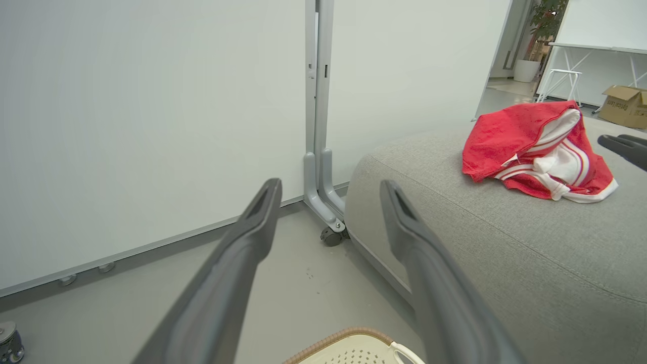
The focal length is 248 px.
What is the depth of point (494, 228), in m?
0.375
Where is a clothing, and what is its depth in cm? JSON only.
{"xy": [531, 146], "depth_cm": 40.7}
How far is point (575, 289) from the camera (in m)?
0.297
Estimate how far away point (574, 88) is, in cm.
306.2
